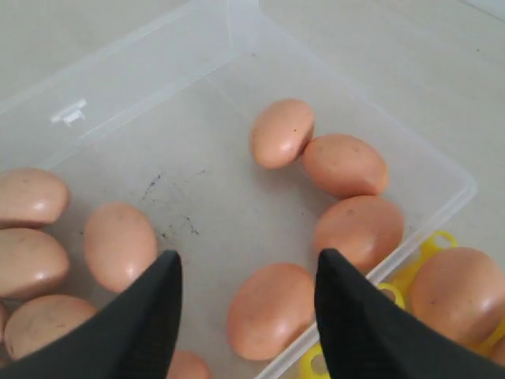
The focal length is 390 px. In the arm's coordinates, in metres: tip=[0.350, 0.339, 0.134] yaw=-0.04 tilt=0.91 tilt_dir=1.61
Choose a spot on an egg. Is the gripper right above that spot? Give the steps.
Egg: at (271, 311)
Spot straight below the gripper: (262, 331)
Error right in the image ≈ 0.005 m
Error up in the image ≈ 0.009 m
Image right, in the arm's axes = (cos(yaw), sin(yaw)) = (cos(-0.04), sin(-0.04)) = (0.999, -0.040)
Image up, in the arm's axes = (-sin(yaw), cos(yaw)) = (0.040, 0.999)
Move = error right × image right + error up × image up = 0.005 × (0.999, -0.040) + 0.009 × (0.040, 0.999) = (0.005, 0.009) m
New position = tip + move = (0.350, 0.339) + (0.005, 0.009) = (0.355, 0.348) m
Distance to move = √(0.005² + 0.009²) = 0.010 m
Lined up (within 0.02 m)? 0.010 < 0.02, so yes
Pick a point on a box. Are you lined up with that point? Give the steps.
Box: at (143, 124)
Spot straight below the gripper: (262, 331)
Error right in the image ≈ -0.101 m
Error up in the image ≈ 0.170 m
Image right, in the arm's axes = (cos(yaw), sin(yaw)) = (cos(-0.04), sin(-0.04)) = (0.999, -0.040)
Image up, in the arm's axes = (-sin(yaw), cos(yaw)) = (0.040, 0.999)
Move = error right × image right + error up × image up = -0.101 × (0.999, -0.040) + 0.170 × (0.040, 0.999) = (-0.094, 0.174) m
New position = tip + move = (0.350, 0.339) + (-0.094, 0.174) = (0.256, 0.513) m
Distance to move = √((-0.094)² + 0.174²) = 0.198 m
Lined up (within 0.02 m)? 0.198 ≥ 0.02, so no
